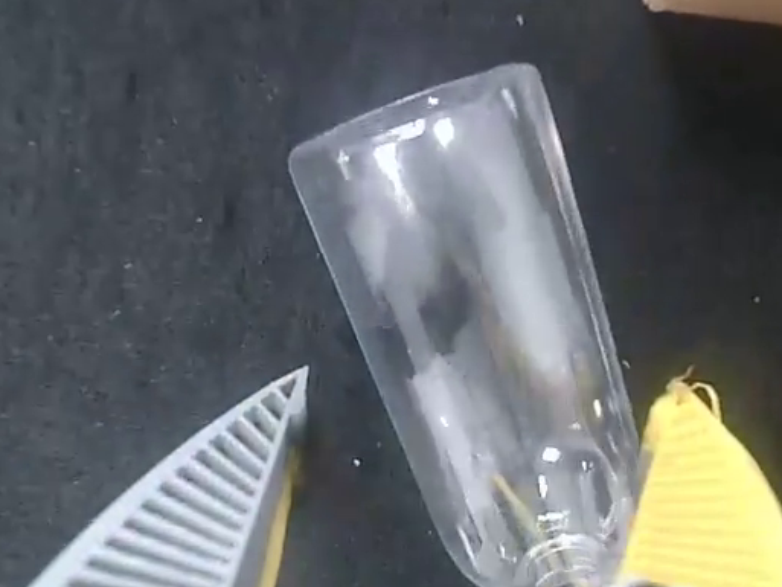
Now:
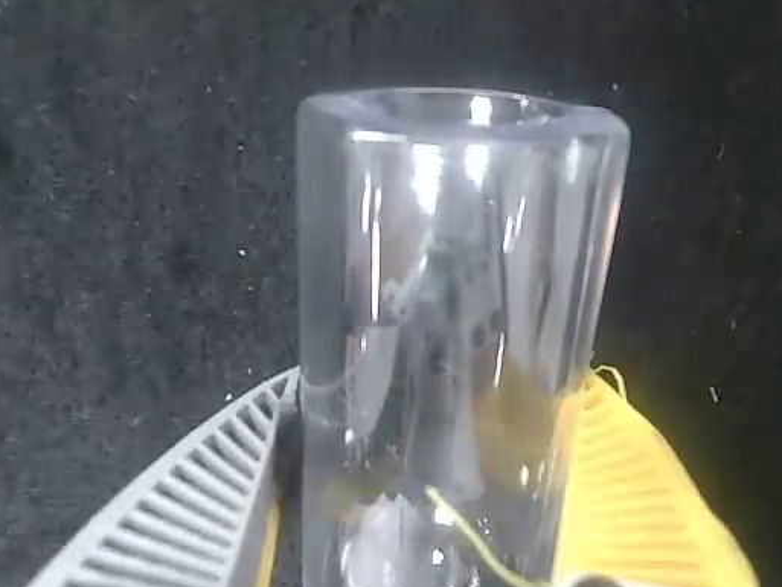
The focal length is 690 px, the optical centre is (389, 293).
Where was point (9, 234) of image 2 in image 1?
[210, 280]
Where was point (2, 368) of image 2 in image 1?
[166, 389]
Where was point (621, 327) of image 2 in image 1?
hidden
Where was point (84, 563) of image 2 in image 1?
on the gripper
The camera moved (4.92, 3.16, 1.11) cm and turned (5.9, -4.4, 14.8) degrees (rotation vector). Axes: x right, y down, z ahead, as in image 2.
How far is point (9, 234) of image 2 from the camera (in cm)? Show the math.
In image 1: (210, 280)
Lens distortion: small
Corrected for the turn = (210, 280) rotated by (-5.9, 4.4, -14.8) degrees = (276, 389)
Disparity in x = 276 − 9 = 267 px
Pixels from centre = 276 − 389 = -113 px
Depth = (focal length × move right − pixels from centre × move ahead) / disparity = (690 × 4.92 − (-113) × 1.11) / 267 = (3394.8 − (-125.43)) / 267 = 3520.23 / 267 = 13.2 cm
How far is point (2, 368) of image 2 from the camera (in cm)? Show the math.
In image 1: (166, 389)
Lens distortion: small
Corrected for the turn = (166, 389) rotated by (-5.9, 4.4, -14.8) degrees = (259, 507)
Disparity in x = 259 − 2 = 257 px
Pixels from centre = 259 − 389 = -130 px
Depth = (focal length × move right − pixels from centre × move ahead) / disparity = (690 × 4.92 − (-130) × 1.11) / 257 = (3394.8 − (-144.3)) / 257 = 3539.1 / 257 = 13.8 cm
